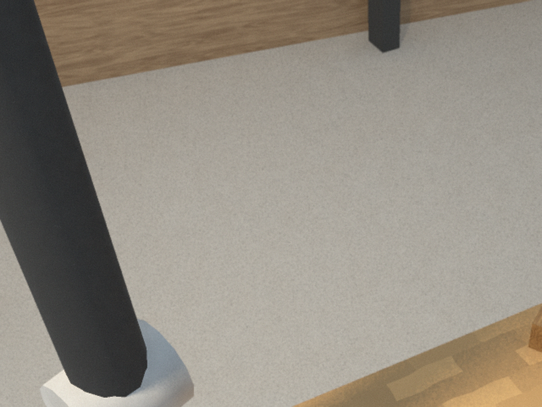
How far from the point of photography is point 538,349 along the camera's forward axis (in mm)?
688

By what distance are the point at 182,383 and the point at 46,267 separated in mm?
126

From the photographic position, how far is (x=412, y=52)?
111.34 inches

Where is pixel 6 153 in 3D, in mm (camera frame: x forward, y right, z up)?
(345, -114, 22)

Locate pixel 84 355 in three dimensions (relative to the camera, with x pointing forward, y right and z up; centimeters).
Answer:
(42.4, -9.9, -8.0)

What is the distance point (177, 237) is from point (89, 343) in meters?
1.77

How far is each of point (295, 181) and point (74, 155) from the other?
1966 mm

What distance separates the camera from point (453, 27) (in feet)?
9.65

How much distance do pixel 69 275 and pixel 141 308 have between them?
1.63m

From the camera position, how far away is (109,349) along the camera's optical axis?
1.398ft

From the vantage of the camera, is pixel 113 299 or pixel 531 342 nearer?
pixel 113 299

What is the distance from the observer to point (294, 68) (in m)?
2.82

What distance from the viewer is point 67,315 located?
1.331 ft

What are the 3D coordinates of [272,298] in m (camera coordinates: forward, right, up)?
(1.976, 0.003, -0.235)

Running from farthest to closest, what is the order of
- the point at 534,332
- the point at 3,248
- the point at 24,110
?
the point at 3,248 → the point at 534,332 → the point at 24,110

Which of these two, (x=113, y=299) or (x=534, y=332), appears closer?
(x=113, y=299)

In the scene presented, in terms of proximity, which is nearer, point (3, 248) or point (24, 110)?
point (24, 110)

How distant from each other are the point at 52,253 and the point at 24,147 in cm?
5.9

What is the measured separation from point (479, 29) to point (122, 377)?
106.84 inches

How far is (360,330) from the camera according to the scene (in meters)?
1.88

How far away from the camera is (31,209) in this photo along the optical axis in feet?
1.19

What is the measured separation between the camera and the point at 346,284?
1.99 metres

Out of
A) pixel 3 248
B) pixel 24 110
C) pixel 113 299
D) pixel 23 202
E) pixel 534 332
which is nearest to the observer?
pixel 24 110
